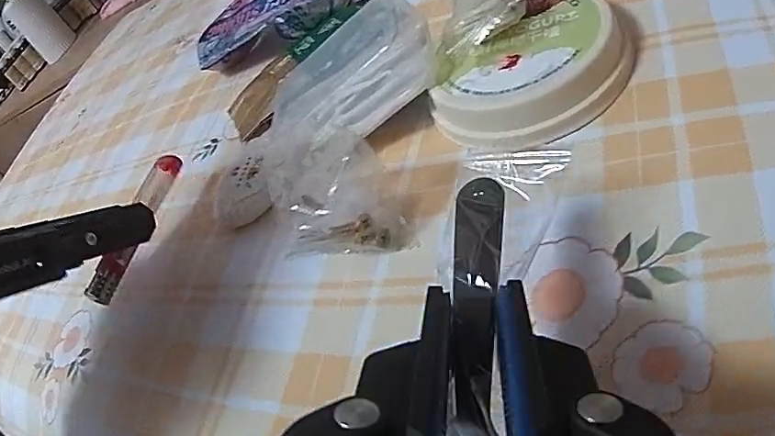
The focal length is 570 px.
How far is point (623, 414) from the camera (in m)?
0.076
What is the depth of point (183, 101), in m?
0.376
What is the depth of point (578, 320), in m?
0.152
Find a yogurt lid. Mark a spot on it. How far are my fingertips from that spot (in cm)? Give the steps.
Where the fingertips would meet: at (476, 321), depth: about 12.9 cm
Yogurt lid: at (559, 67), depth: about 19.9 cm
Ahead = object depth - fingertip depth = 19.9 - 12.9 = 7.0 cm
Right of the fingertips: about 3.0 cm
Down from the fingertips: about -7.1 cm
Distance = sqrt(ahead^2 + right^2 + down^2) = sqrt(7.0^2 + 3.0^2 + (-7.1)^2) = 10.4 cm
